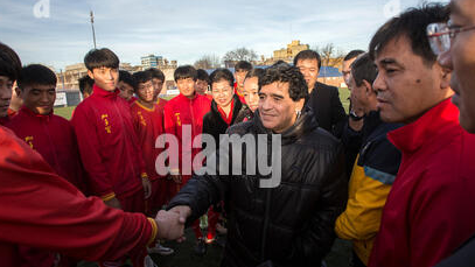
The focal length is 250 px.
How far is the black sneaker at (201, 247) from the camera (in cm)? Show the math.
Edges: (200, 238), (200, 255)
Real size across the view ≈ 28.9 cm
Apparent size = 255 - 238 = 17 px
Depth = focal length · real size / apparent size = 250 · 28.9 / 17 = 425.0 cm
